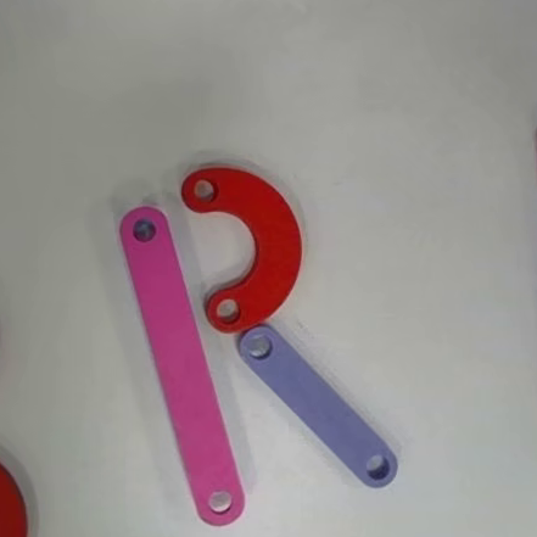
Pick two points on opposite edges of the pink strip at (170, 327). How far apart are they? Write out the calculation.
Actual size: about 13.2 cm
Opposite edges: (138, 209), (225, 524)
Size in the image = sqrt((225 - 138)^2 + (524 - 209)^2) = 327 px
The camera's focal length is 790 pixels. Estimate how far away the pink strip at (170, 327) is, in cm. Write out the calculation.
Distance = focal length * actual size / size in the image = 790 * 13.2 / 327 = 31.9 cm
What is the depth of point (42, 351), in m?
0.322
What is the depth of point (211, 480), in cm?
31.5
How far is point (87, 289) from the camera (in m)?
0.325
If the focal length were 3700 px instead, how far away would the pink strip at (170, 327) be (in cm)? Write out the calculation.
Distance = focal length * actual size / size in the image = 3700 * 13.2 / 327 = 149.4 cm
